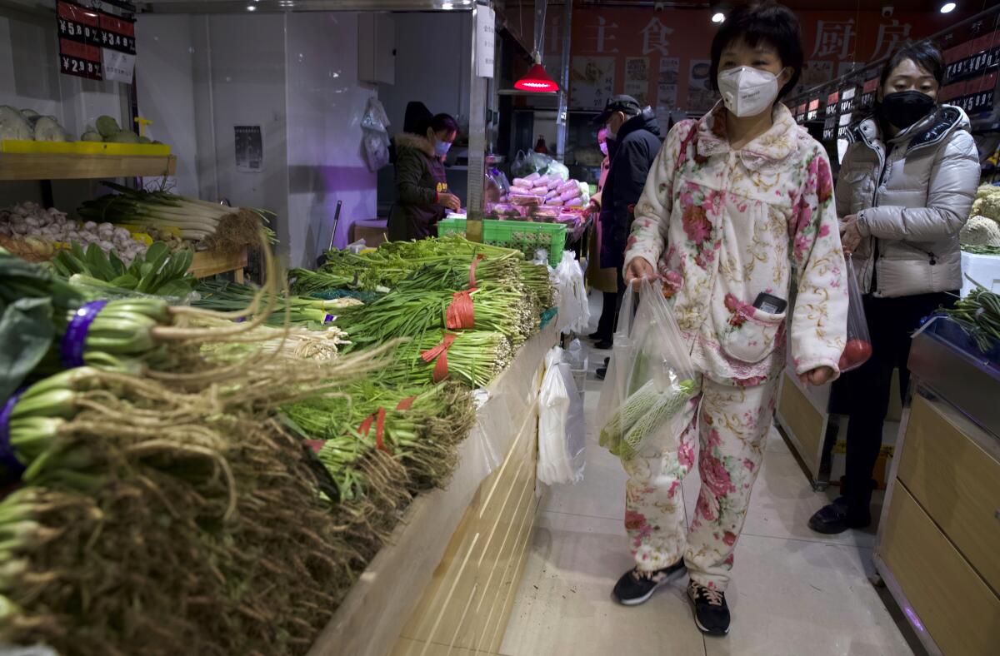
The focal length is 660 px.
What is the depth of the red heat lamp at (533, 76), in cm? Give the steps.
Edge pixels: (513, 86), (558, 86)
Real size ≈ 36.8 cm
Apparent size = 558 - 513 = 45 px
Distance from the camera = focal length * real size / apparent size = 660 * 36.8 / 45 = 539.7 cm
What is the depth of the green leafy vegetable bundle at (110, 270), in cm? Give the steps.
Edge pixels: (51, 260), (191, 272)
Real size ≈ 27.7 cm
Apparent size = sqrt((191 - 51)^2 + (272 - 260)^2) = 141 px
Distance from the camera = focal length * real size / apparent size = 660 * 27.7 / 141 = 129.7 cm
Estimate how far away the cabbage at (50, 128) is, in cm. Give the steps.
Edge pixels: (34, 134), (67, 134)
Real size ≈ 14.1 cm
Apparent size = 67 - 34 = 33 px
Distance from the camera = focal length * real size / apparent size = 660 * 14.1 / 33 = 282.0 cm
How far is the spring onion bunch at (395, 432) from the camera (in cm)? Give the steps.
Edge pixels: (290, 422), (475, 405)
Real size ≈ 33.1 cm
Apparent size = sqrt((475 - 290)^2 + (422 - 405)^2) = 186 px
Distance from the camera = focal length * real size / apparent size = 660 * 33.1 / 186 = 117.5 cm
